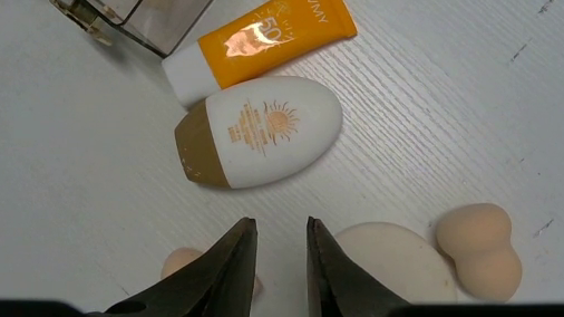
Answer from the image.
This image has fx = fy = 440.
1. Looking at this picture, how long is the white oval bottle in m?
0.099 m.
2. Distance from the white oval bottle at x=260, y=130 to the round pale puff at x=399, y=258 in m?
0.111 m.
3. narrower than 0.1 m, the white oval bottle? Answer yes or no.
Yes.
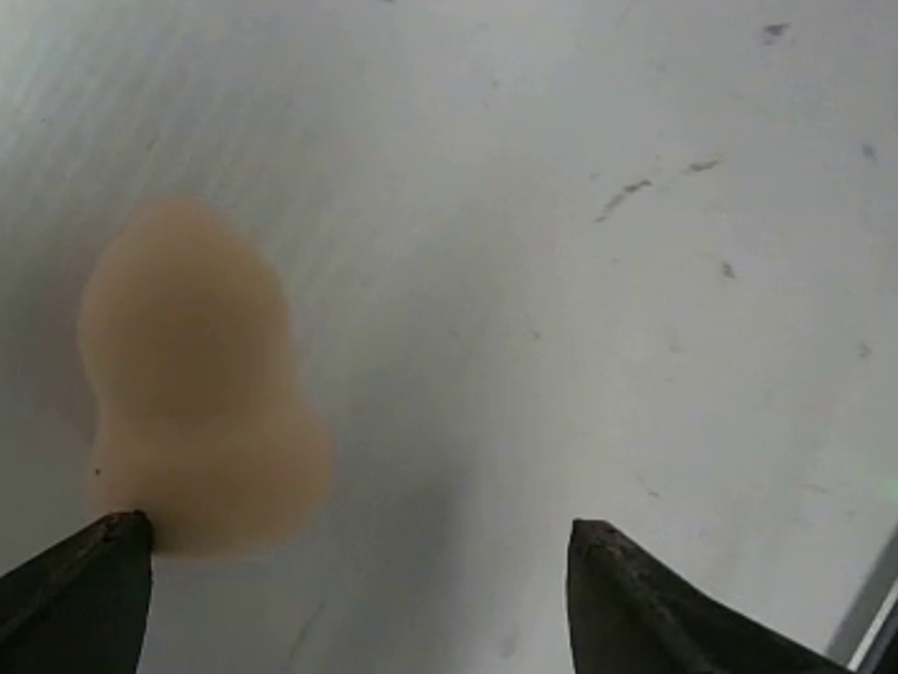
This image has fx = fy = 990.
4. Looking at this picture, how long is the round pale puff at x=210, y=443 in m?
0.061 m.
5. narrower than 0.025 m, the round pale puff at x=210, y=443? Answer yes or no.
No.
